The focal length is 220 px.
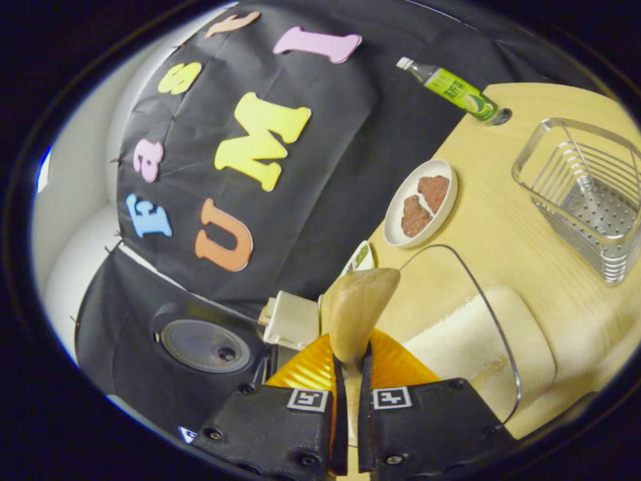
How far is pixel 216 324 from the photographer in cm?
32.5

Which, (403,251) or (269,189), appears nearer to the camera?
(403,251)

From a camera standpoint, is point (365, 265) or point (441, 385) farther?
point (365, 265)

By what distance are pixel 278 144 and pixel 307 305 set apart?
0.63 metres

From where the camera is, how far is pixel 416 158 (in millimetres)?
588

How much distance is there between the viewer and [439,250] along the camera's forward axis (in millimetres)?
304

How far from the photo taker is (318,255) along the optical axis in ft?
2.74

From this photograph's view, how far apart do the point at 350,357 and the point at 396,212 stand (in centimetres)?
44.7

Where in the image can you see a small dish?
(360, 257)

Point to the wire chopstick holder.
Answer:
[587, 200]

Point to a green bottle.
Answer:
(455, 90)

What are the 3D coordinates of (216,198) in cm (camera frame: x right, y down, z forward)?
(-43.2, -19.4, 79.4)

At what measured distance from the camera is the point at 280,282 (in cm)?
92.4

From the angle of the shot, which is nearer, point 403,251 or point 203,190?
point 403,251

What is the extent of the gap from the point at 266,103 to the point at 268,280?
811 millimetres

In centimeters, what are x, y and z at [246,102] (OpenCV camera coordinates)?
(-28.5, -55.4, 57.5)

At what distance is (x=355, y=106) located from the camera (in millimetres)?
528

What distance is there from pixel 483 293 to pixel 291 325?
52.3 cm

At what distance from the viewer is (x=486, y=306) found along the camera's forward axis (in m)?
0.17

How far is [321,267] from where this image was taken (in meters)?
0.86

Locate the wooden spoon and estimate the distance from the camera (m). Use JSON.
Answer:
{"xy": [356, 303], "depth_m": 0.088}
